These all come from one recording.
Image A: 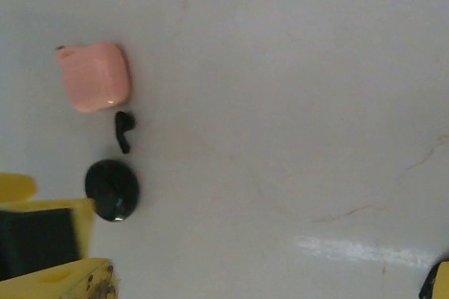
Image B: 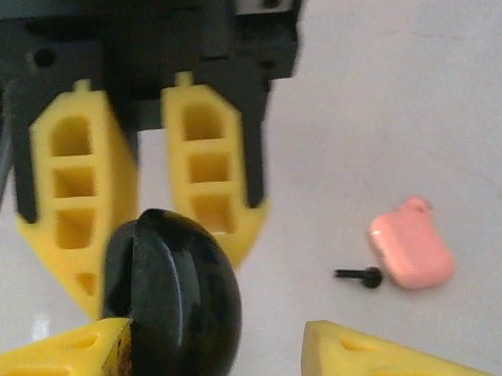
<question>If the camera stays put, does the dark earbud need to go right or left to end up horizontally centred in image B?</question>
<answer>left</answer>
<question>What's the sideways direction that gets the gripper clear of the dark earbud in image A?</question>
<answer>right</answer>
